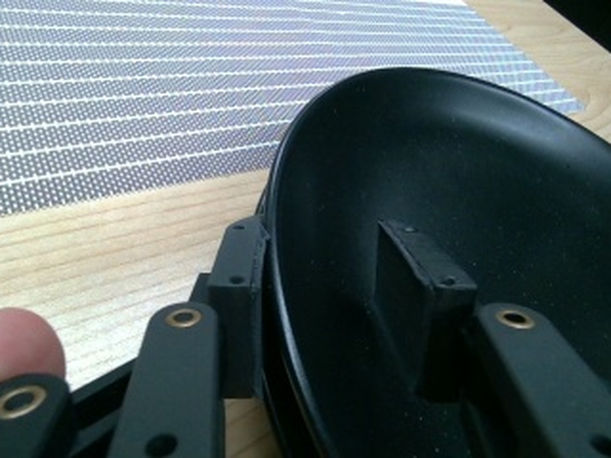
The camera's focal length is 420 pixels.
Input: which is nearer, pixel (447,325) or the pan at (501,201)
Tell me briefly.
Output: Checking pixel (447,325) against the pan at (501,201), the one with less depth is pixel (447,325).
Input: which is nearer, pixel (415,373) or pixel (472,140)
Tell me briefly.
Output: Checking pixel (415,373) against pixel (472,140), the one with less depth is pixel (415,373).
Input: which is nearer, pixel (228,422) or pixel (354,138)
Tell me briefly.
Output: Checking pixel (228,422) against pixel (354,138), the one with less depth is pixel (228,422).
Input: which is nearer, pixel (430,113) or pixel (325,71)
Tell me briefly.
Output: Checking pixel (430,113) against pixel (325,71), the one with less depth is pixel (430,113).
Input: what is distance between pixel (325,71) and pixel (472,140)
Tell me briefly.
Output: The distance from pixel (325,71) to pixel (472,140) is 9.9 cm.
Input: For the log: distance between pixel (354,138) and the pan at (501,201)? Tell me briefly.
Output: Measured in 3D, the distance from pixel (354,138) to the pan at (501,201) is 7.8 cm.
